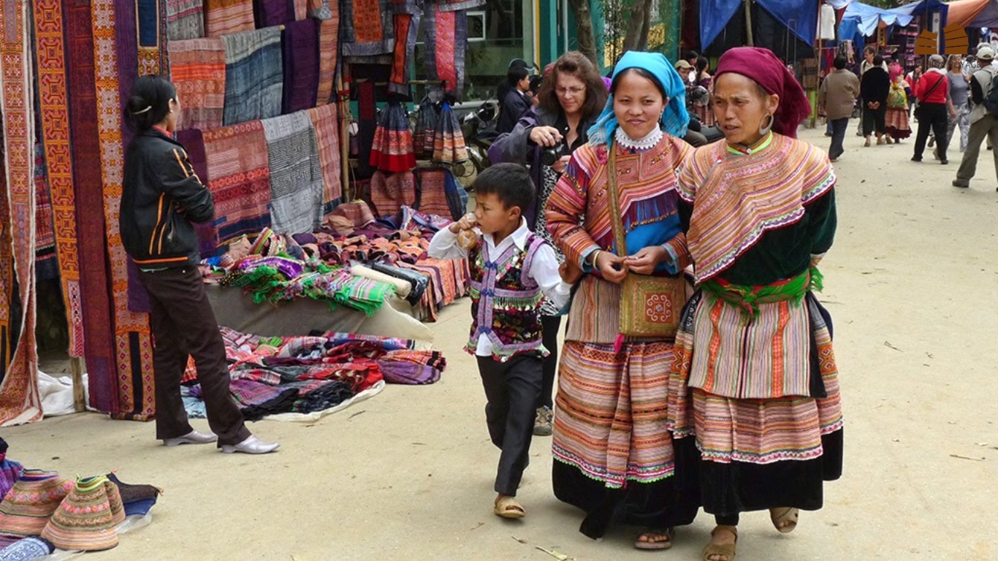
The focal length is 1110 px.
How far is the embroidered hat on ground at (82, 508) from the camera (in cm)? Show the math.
Opposite edges: (49, 519), (124, 519)
Actual size ≈ 25.7 cm
Size in pixels = 124 − 49 = 75 px
Depth = focal length × actual size / size in pixels = 1110 × 25.7 / 75 = 380.4 cm
